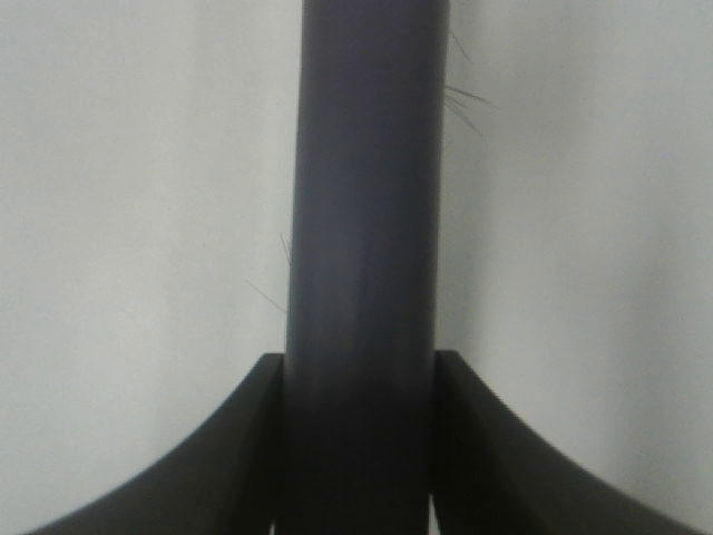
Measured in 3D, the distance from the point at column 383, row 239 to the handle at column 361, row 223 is 0.5 centimetres.
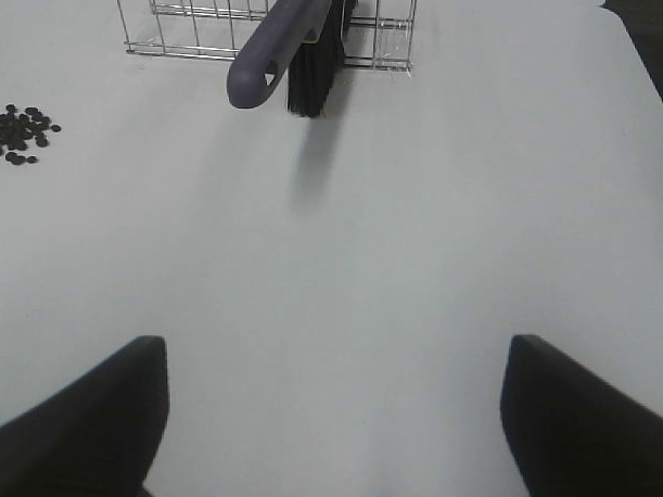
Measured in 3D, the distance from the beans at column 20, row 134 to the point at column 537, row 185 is 45.6 centimetres.
